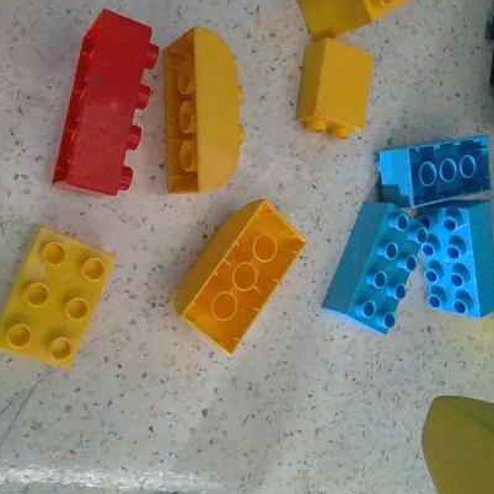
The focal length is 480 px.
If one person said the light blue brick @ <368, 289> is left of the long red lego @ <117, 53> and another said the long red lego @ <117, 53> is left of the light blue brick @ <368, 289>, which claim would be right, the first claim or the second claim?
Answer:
The second claim
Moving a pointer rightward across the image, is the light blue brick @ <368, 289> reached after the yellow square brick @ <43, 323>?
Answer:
Yes
